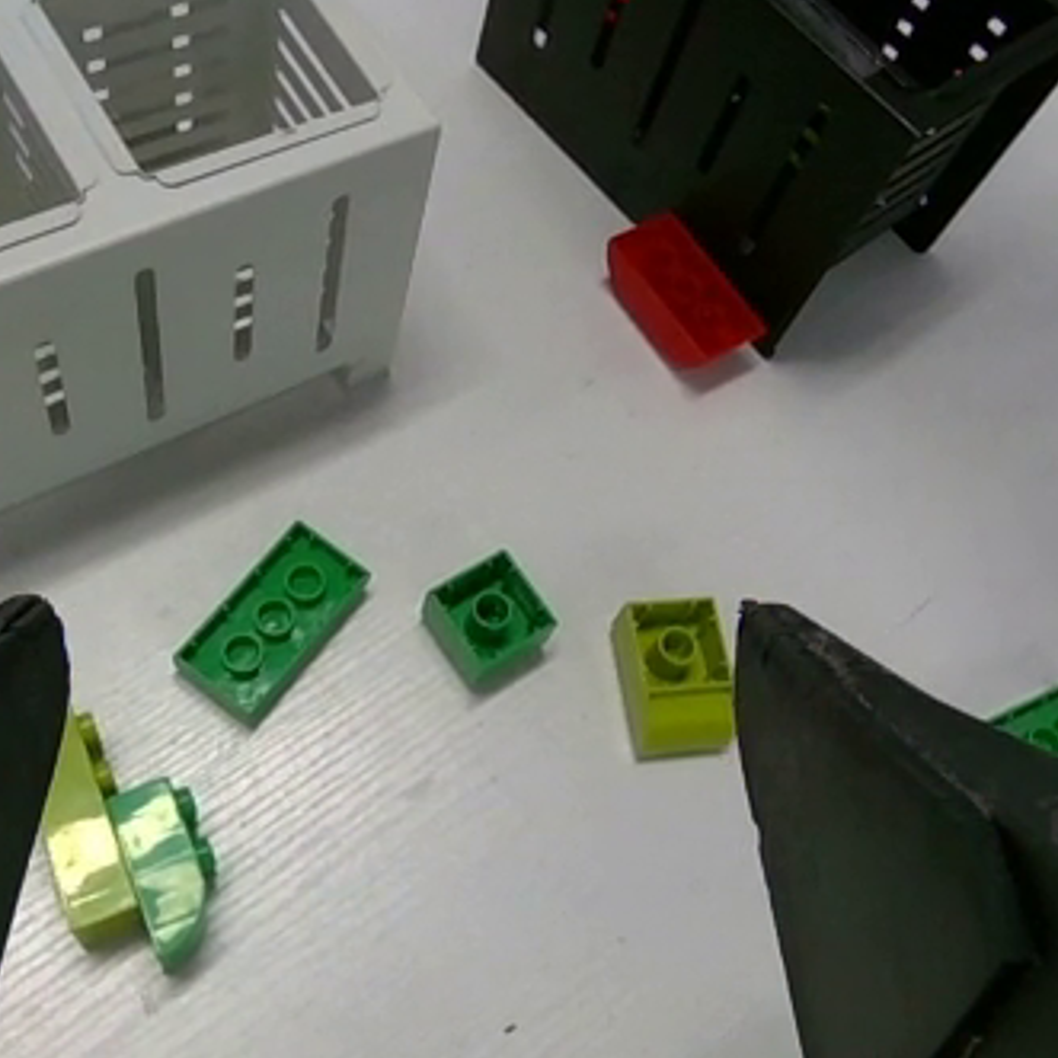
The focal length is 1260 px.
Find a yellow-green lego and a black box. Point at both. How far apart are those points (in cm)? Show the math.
Yellow-green lego: pixel (672, 669), depth ≈ 41.4 cm
Black box: pixel (787, 46), depth ≈ 41.3 cm
Difference in the image plane ≈ 20.9 cm
Depth difference = 41.4 − 41.3 = 0.1 cm
Total distance = √(difference in the image plane² + depth difference²) = √(20.9² + 0.1²) = 20.9 cm
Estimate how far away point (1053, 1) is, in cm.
43.1
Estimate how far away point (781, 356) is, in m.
0.51
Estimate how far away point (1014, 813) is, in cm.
8.3
